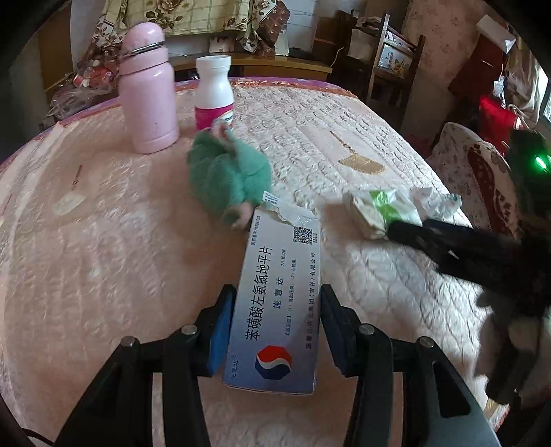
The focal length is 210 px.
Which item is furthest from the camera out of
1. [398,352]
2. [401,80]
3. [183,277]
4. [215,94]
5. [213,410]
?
[401,80]

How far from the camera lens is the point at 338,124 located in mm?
323

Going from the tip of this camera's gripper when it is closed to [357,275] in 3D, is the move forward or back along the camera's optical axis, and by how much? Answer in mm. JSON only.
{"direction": "forward", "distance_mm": 31}

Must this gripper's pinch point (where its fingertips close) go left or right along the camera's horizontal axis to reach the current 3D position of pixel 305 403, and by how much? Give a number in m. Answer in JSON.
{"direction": "right", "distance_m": 0.020}

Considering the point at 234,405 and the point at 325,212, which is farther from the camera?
the point at 325,212

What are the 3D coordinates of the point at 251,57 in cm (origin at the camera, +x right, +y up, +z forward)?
(-14.0, 105.5, 90.9)

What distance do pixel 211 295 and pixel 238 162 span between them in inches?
3.81

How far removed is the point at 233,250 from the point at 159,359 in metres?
0.106

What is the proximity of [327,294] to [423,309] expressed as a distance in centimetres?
12.2

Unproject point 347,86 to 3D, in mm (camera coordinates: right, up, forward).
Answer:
(489, 1011, 1100)

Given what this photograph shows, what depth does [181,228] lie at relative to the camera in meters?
0.166

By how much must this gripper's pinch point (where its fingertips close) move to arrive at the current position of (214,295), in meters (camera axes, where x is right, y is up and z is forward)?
(-0.042, -0.007, 0.009)

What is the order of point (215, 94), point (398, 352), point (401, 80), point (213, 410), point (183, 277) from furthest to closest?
point (401, 80), point (215, 94), point (183, 277), point (213, 410), point (398, 352)

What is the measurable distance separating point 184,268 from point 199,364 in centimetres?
9.6

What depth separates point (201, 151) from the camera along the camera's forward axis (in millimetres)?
170

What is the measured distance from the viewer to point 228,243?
0.164 meters

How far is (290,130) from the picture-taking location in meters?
0.280

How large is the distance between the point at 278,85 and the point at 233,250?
45.7cm

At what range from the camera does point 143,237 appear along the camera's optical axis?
0.156 meters

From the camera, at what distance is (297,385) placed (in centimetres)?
8.1

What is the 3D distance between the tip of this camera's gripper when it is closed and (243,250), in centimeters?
4.6

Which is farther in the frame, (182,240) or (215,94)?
(215,94)

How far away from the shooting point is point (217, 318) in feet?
0.275

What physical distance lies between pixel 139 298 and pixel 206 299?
5.3cm

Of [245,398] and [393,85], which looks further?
[393,85]

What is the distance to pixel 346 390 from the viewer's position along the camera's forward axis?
0.110m

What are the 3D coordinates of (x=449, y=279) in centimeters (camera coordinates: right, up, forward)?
(19.2, -4.8, 17.0)
